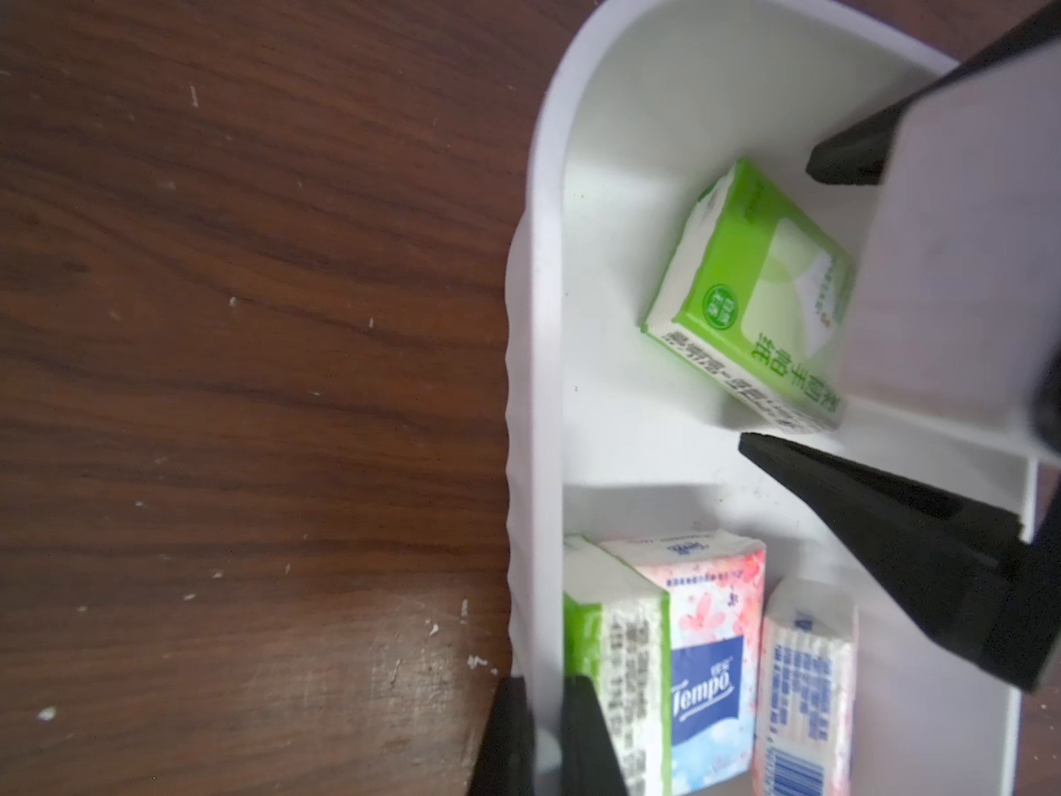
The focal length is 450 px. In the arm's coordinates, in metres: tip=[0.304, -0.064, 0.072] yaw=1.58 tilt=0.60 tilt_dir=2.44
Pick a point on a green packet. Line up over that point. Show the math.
Green packet: pixel (747, 313)
Spot straight below the gripper: (492, 591)
Gap right in the image ≈ 0.069 m
Gap up in the image ≈ 0.081 m
Image right, in the arm's axes = (cos(yaw), sin(yaw)) = (cos(1.58), sin(1.58)) = (-0.009, 1.000)
Image up, in the arm's axes = (-sin(yaw), cos(yaw)) = (-1.000, -0.009)
Move = gap right × image right + gap up × image up = 0.069 × (-0.009, 1.000) + 0.081 × (-1.000, -0.009) = (-0.082, 0.068) m
Goal = tip + move = (0.304, -0.064) + (-0.082, 0.068) = (0.222, 0.004) m
Length of the move = √((-0.082)² + 0.068²) = 0.107 m
Lined up before moving (within 0.02 m)? 0.107 ≥ 0.02, so no
